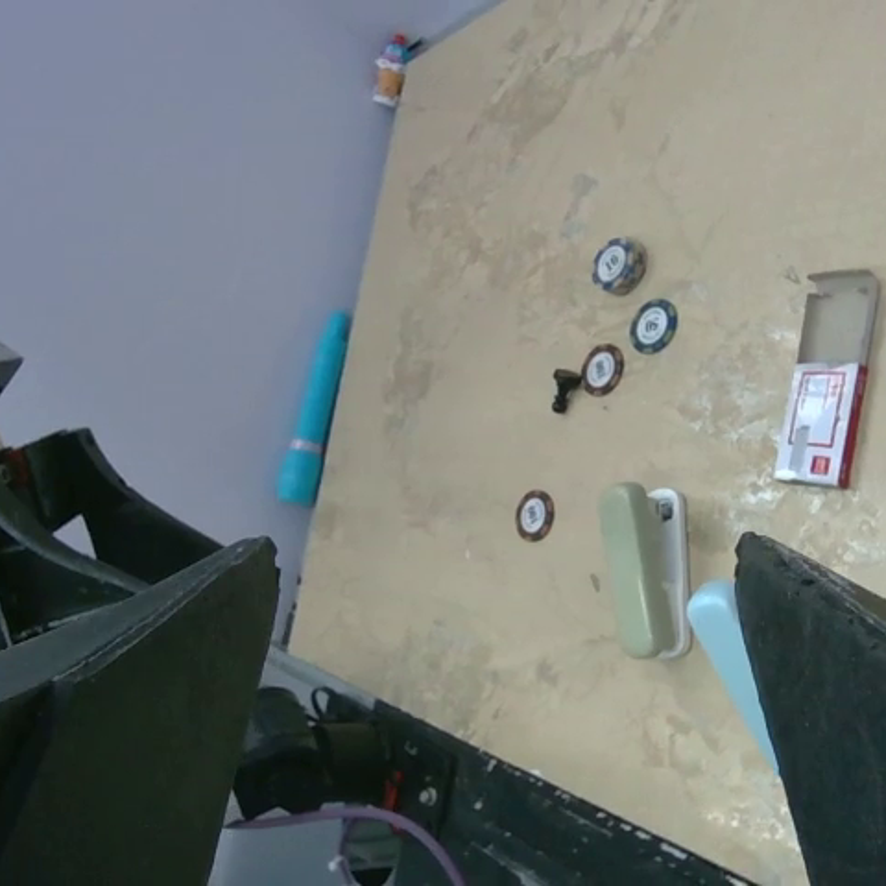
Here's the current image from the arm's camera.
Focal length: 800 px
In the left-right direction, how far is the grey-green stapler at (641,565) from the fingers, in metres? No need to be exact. 0.08 metres to the right
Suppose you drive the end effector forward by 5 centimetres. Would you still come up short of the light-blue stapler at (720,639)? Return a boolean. True
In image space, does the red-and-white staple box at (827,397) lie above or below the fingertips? Above
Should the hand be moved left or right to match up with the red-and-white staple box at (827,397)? Right
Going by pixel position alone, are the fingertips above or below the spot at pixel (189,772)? Above
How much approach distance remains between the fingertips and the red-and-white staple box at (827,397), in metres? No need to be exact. 0.24 metres
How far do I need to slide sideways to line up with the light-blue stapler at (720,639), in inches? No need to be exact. 4 inches to the right
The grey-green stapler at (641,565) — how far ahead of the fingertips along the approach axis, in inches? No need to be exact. 8 inches
